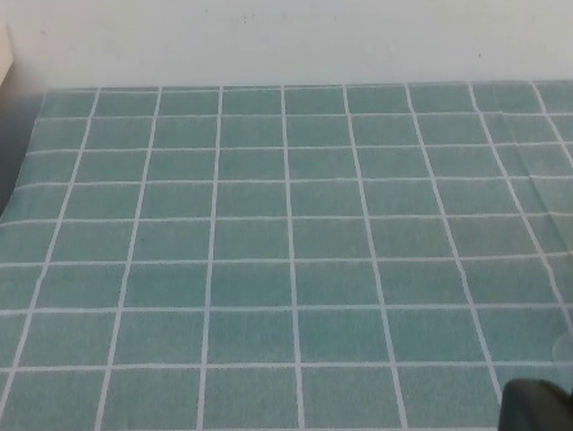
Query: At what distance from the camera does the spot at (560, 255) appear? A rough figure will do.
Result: 0.46 m.
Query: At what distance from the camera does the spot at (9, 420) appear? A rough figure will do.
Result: 0.36 m.
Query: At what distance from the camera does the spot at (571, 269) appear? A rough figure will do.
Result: 0.45 m.
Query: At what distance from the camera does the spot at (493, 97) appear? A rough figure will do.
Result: 0.60 m.
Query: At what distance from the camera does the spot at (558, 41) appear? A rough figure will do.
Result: 0.60 m.
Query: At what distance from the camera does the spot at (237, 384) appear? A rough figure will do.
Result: 0.38 m.
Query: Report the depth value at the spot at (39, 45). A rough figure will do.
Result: 0.59 m.
